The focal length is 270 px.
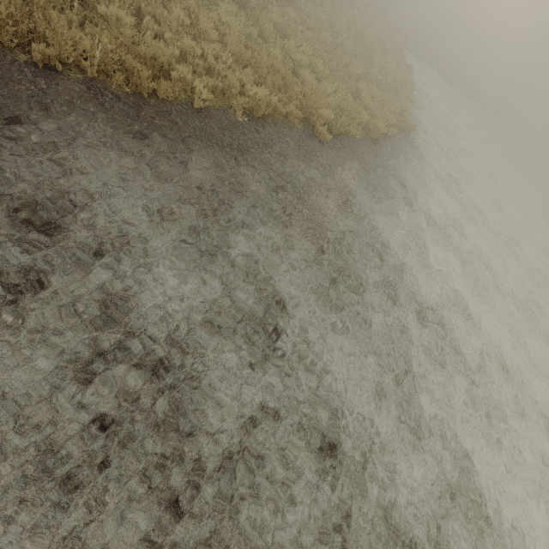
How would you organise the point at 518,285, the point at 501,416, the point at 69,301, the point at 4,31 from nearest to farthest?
the point at 69,301, the point at 4,31, the point at 501,416, the point at 518,285

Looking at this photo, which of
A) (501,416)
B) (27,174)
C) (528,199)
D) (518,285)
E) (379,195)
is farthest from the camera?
(528,199)

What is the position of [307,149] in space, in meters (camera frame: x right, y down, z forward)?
(0.98, -3.71, 8.16)

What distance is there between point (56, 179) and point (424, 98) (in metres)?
27.7

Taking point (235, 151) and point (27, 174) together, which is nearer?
point (27, 174)

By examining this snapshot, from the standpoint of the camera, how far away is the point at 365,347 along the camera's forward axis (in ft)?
18.4

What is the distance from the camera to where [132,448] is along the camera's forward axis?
3047 millimetres

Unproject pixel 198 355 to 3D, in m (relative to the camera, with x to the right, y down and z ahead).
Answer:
(-1.07, 1.14, 3.86)

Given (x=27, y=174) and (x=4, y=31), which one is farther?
(x=4, y=31)

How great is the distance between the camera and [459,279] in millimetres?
9570

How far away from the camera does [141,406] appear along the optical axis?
3.26m

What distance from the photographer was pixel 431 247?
954cm

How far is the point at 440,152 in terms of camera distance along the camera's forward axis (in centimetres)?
1684

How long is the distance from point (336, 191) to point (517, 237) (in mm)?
16283

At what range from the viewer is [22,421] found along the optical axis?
8.92ft

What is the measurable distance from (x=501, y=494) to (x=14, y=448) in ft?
27.3

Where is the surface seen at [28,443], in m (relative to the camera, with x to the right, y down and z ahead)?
(-2.39, 1.65, 2.67)

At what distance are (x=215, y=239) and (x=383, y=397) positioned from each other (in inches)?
170

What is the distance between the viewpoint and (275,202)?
6254mm

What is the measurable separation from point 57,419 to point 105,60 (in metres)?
6.11

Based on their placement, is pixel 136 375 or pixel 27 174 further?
pixel 27 174

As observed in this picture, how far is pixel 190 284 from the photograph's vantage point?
169 inches

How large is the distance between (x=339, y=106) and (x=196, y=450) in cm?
1174
